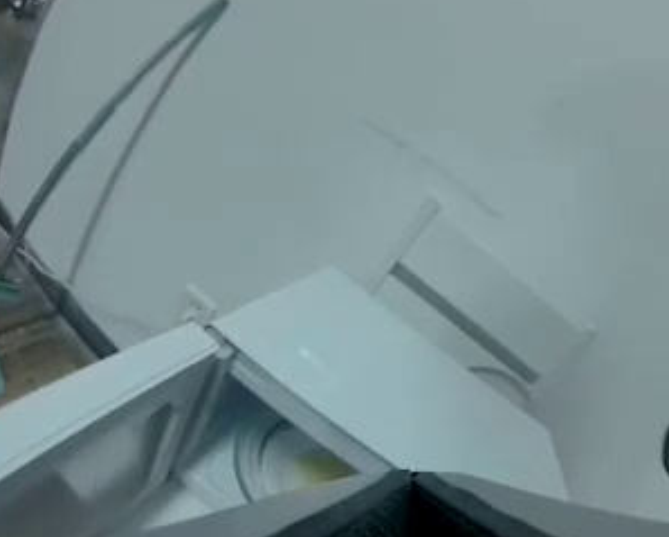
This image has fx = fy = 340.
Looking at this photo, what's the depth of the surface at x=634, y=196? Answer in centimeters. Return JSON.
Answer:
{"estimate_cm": 40.0}
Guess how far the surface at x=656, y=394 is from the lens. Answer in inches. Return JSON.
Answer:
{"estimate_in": 16.3}
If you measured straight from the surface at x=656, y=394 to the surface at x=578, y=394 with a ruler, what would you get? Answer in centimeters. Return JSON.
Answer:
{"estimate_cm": 16.3}
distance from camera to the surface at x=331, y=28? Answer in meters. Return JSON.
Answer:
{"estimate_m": 0.530}
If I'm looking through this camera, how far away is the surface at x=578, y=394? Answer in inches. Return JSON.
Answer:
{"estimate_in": 18.6}
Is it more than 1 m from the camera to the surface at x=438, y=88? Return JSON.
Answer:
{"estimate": false}
